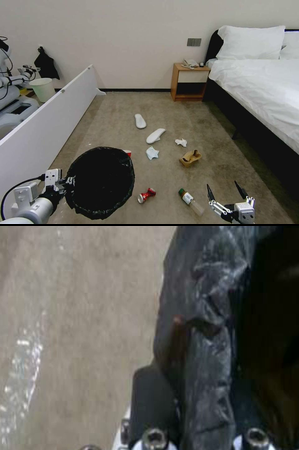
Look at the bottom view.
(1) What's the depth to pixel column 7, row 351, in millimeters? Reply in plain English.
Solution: Measured from the camera, pixel column 7, row 351 is 606 millimeters away.
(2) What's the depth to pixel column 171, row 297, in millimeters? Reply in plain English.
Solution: Measured from the camera, pixel column 171, row 297 is 120 millimeters away.
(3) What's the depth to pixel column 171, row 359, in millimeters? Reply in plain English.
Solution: Measured from the camera, pixel column 171, row 359 is 114 millimeters away.
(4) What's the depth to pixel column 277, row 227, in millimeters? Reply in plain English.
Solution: Measured from the camera, pixel column 277, row 227 is 150 millimeters away.
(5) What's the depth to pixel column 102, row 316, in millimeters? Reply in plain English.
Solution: Measured from the camera, pixel column 102, row 316 is 673 millimeters away.
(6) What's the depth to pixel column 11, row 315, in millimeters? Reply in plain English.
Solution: Measured from the camera, pixel column 11, row 315 is 645 millimeters away.
